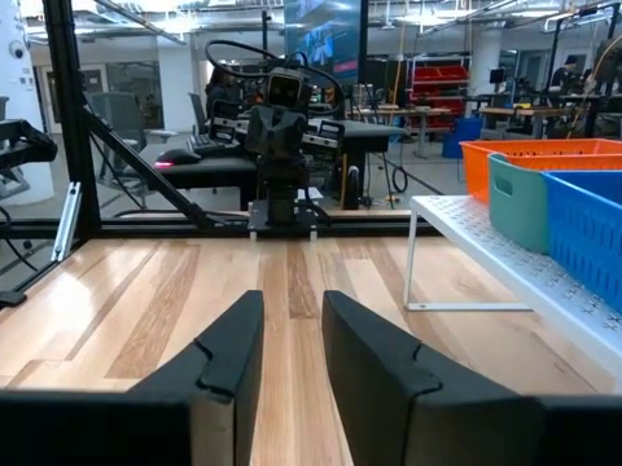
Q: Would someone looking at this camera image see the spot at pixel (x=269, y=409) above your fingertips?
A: No.
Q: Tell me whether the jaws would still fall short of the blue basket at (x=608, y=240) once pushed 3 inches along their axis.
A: Yes.
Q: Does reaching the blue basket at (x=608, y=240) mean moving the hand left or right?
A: right
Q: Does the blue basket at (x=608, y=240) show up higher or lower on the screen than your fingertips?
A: Higher.
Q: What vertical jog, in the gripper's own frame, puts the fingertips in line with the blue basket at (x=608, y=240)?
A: Down by 0.9 inches.
